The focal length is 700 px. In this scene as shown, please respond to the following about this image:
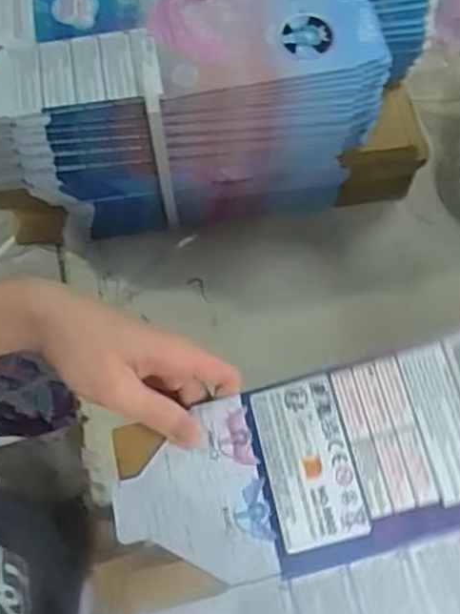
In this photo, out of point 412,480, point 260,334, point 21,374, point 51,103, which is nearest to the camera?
point 412,480

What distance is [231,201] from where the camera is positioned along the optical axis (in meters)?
0.875

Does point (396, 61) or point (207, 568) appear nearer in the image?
point (207, 568)

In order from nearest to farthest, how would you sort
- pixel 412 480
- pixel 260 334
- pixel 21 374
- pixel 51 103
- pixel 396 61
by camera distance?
1. pixel 412 480
2. pixel 51 103
3. pixel 396 61
4. pixel 260 334
5. pixel 21 374

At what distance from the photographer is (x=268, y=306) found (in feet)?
2.735

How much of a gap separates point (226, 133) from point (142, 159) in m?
0.095

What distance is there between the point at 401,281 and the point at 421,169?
149mm

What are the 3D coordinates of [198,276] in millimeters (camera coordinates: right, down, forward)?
(-37, -39, 842)

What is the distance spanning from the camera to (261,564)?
41.7 centimetres

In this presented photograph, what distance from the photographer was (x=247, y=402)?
442 mm

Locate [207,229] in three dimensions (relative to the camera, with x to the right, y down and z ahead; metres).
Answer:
(-0.028, -0.100, 0.880)

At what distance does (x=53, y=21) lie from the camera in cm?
68.6

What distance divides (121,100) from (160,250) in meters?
0.247

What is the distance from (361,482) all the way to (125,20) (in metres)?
0.502

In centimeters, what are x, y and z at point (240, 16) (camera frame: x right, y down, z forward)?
(1.1, -29.1, 67.4)

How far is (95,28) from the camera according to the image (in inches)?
26.71

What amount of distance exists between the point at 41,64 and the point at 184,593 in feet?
1.623

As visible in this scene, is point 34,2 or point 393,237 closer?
point 34,2

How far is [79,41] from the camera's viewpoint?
0.671 meters

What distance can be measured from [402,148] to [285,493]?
0.484m

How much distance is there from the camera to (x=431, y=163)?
0.851 metres

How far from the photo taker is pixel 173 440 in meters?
0.443

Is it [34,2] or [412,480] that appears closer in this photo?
[412,480]
